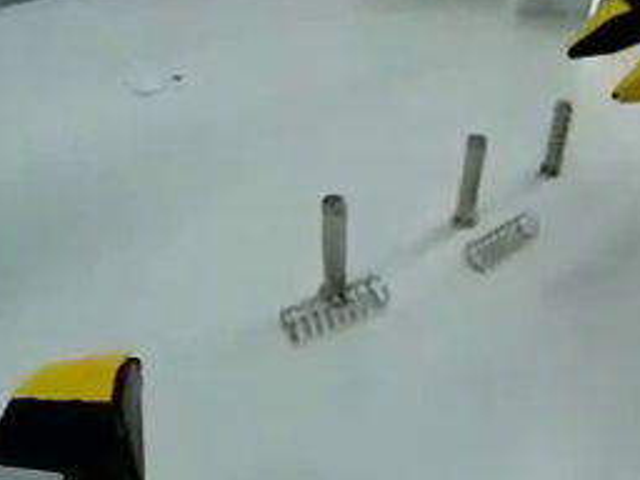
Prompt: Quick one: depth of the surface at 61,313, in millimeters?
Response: around 254 millimeters

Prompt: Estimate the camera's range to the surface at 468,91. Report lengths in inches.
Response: around 19 inches

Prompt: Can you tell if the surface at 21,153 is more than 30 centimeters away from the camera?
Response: yes

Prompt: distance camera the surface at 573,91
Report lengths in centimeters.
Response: around 48 centimeters

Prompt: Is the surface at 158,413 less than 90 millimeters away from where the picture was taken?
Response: no

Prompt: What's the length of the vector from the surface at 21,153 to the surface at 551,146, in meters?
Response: around 0.42 meters

